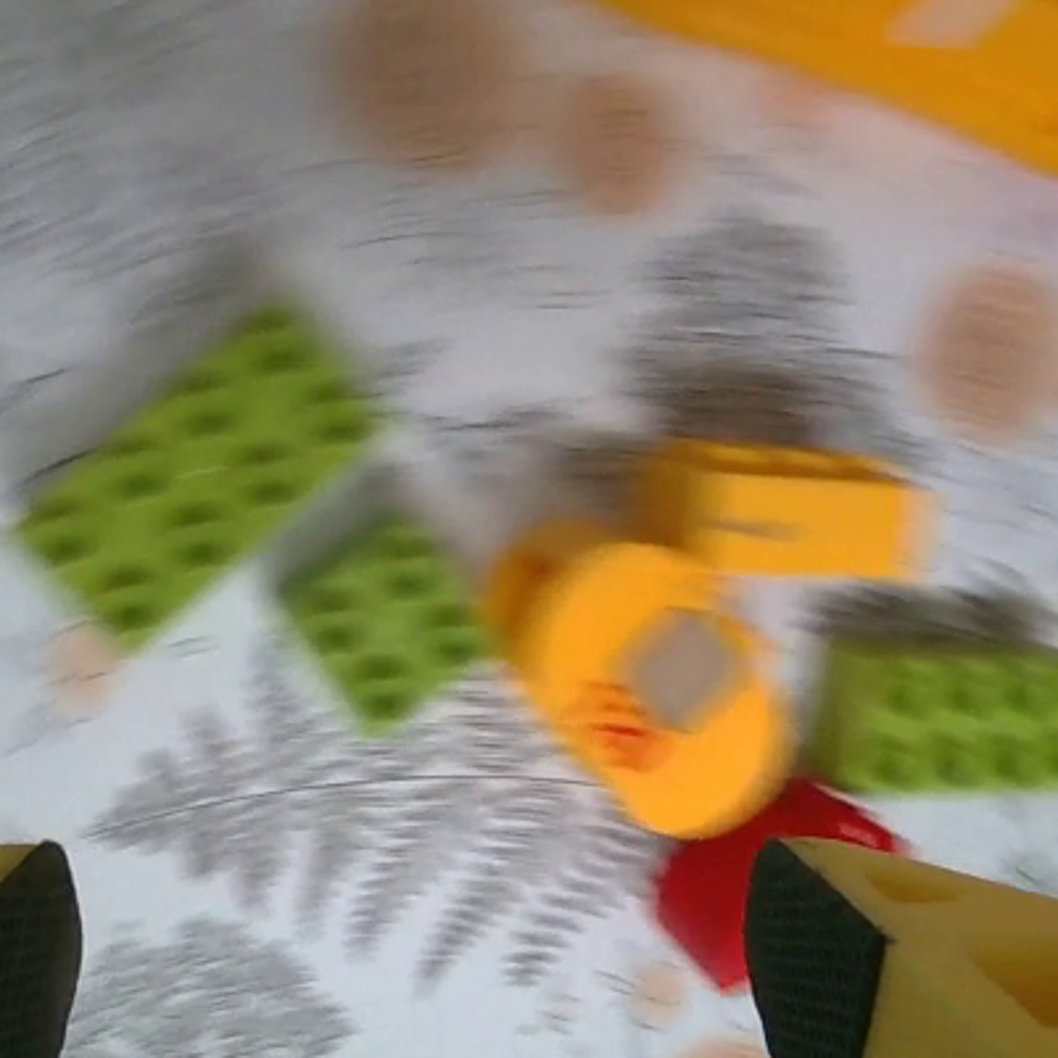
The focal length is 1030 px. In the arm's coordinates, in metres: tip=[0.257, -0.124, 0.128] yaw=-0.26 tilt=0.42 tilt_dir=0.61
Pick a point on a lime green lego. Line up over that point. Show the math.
Lime green lego: pixel (138, 526)
Going straight down, the gripper lands at: (244, 615)
Offset right in the image ~ -0.020 m
Offset up in the image ~ 0.022 m
Image right, in the arm's axes = (cos(yaw), sin(yaw)) = (cos(-0.26), sin(-0.26)) = (0.966, -0.257)
Image up, in the arm's axes = (-sin(yaw), cos(yaw)) = (0.257, 0.966)
Move = offset right * image right + offset up * image up = -0.020 * (0.966, -0.257) + 0.022 * (0.257, 0.966) = (-0.014, 0.026) m
Goal = tip + move = (0.257, -0.124) + (-0.014, 0.026) = (0.243, -0.098) m
Length of the move = sqrt((-0.014)**2 + 0.026**2) = 0.030 m
Lined up before moving (within 0.02 m)? 0.030 >= 0.02, so no
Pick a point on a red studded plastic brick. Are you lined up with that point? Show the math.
Red studded plastic brick: pixel (703, 882)
Going straight down, the gripper lands at: (244, 615)
Offset right in the image ~ 0.096 m
Offset up in the image ~ -0.064 m
Image right, in the arm's axes = (cos(yaw), sin(yaw)) = (cos(-0.26), sin(-0.26)) = (0.966, -0.257)
Image up, in the arm's axes = (-sin(yaw), cos(yaw)) = (0.257, 0.966)
Move = offset right * image right + offset up * image up = 0.096 * (0.966, -0.257) + (-0.064) * (0.257, 0.966) = (0.076, -0.086) m
Goal = tip + move = (0.257, -0.124) + (0.076, -0.086) = (0.333, -0.210) m
Length of the move = sqrt(0.076**2 + (-0.086)**2) = 0.115 m
Lined up (within 0.02 m)? 0.115 >= 0.02, so no
